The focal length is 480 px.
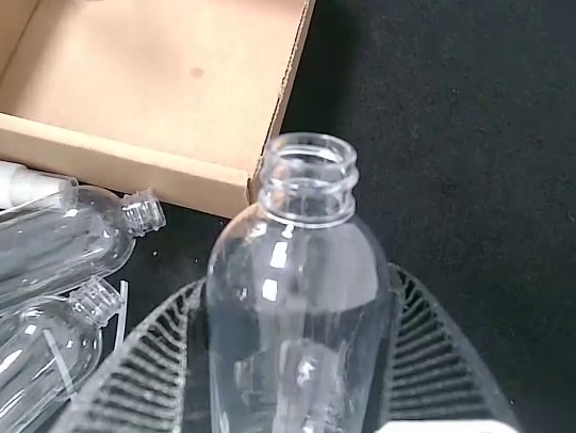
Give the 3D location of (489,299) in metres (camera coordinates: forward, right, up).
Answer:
(0.227, 0.095, -0.039)

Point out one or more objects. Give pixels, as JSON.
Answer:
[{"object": "uncapped bottle", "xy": [297, 338]}]

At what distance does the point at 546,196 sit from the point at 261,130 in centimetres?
15.0

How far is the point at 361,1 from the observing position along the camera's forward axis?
0.934ft

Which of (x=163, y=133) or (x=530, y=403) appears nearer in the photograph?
(x=530, y=403)

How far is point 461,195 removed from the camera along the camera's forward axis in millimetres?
244

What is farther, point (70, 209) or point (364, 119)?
point (364, 119)

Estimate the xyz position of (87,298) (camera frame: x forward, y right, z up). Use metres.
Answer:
(0.212, -0.087, -0.035)

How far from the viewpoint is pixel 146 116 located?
26.0cm

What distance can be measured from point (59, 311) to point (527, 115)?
0.25m

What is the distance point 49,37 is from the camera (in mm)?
275

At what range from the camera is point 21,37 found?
27.4cm

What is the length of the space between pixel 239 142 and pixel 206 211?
0.04 m

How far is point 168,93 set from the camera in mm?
264

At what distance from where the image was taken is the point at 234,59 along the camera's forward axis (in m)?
0.27

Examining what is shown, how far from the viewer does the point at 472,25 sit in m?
0.28

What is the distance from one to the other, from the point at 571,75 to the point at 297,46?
6.23 inches
